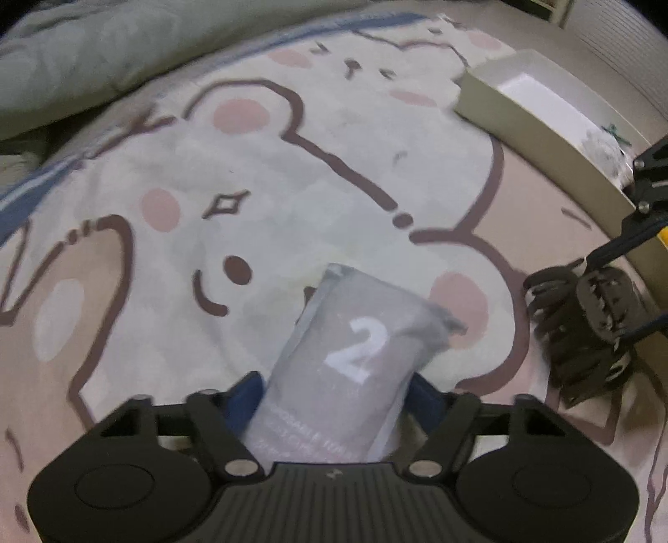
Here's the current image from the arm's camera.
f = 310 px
In this photo, of the shallow beige box near (522, 121) and the grey pouch near (359, 355), the one closer to the camera is the grey pouch.
The distance between the camera and the spot at pixel (170, 125) comes out to 21 centimeters.
The range from the camera to the bear-print bedsheet near (292, 176) is 21 centimeters.
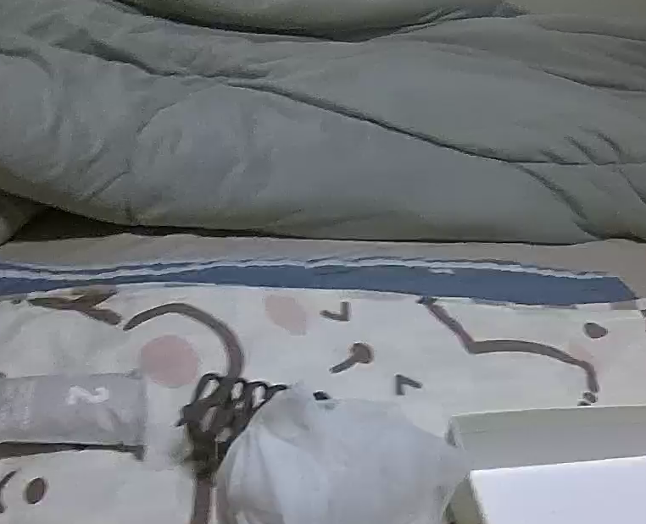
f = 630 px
In this photo, of the grey sachet near (48, 413) and the spot at pixel (496, 61), the one closer to the camera is the grey sachet near (48, 413).
The distance between the camera and the grey duvet near (307, 113) comes out to 72 centimeters.
The range from the camera to the spot at pixel (164, 164) is 65 centimeters.
